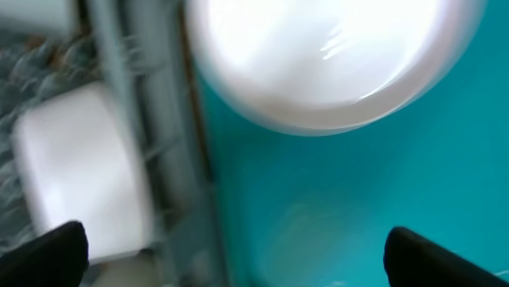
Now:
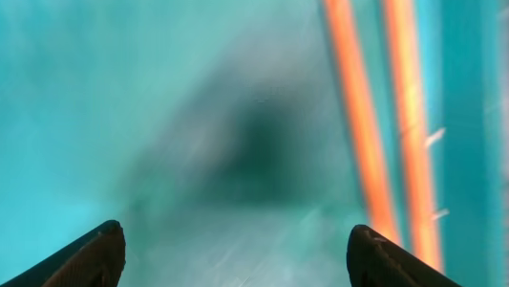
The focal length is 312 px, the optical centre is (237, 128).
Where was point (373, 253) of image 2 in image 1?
on the gripper
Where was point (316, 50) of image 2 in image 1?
out of view
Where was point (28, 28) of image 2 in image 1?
out of view
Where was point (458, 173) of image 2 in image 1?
out of view
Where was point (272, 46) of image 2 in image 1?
out of view
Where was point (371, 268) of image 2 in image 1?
on the gripper
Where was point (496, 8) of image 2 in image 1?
out of view
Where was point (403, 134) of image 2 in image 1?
out of view
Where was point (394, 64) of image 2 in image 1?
out of view
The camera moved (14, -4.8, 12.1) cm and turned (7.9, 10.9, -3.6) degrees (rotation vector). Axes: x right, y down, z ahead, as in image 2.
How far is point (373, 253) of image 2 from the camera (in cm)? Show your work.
Same point in image 1: it moves with the camera, so can't triangulate
Depth ≈ 7.9 cm
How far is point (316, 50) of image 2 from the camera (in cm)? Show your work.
Same point in image 1: out of view, so can't triangulate
Depth ≈ 12.0 cm
